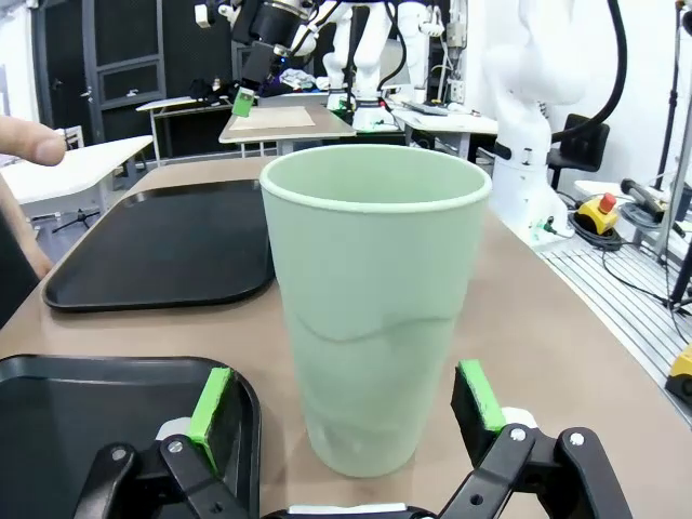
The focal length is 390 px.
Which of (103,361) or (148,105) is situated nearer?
(103,361)

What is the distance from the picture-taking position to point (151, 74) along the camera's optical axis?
3.74m

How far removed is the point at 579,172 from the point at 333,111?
6.490 ft

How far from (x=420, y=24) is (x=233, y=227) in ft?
8.81

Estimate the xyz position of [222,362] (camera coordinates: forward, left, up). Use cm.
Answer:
(25.0, 8.3, -6.5)

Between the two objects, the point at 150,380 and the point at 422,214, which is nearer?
the point at 422,214

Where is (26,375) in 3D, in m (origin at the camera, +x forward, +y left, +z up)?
(0.231, 0.258, -0.089)

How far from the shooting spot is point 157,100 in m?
3.89

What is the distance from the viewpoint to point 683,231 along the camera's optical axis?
672 millimetres

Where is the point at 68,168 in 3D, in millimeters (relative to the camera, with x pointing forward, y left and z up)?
(909, 802, 283)

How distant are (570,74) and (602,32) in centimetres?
271.9

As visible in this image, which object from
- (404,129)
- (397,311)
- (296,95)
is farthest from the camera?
(296,95)

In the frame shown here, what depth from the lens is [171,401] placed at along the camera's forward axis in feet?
0.75

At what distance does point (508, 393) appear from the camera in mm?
242

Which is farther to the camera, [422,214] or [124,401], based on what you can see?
[124,401]

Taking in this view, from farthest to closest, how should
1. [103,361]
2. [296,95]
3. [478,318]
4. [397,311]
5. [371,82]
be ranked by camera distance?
[296,95] → [371,82] → [478,318] → [103,361] → [397,311]

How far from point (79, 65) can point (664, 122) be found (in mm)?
5613

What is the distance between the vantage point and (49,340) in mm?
275

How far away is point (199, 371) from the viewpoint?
0.25 metres

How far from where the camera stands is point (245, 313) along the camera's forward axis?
1.056 ft

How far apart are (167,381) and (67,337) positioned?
12.7 cm

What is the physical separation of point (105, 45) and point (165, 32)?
764mm

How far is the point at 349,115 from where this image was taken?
193.1cm
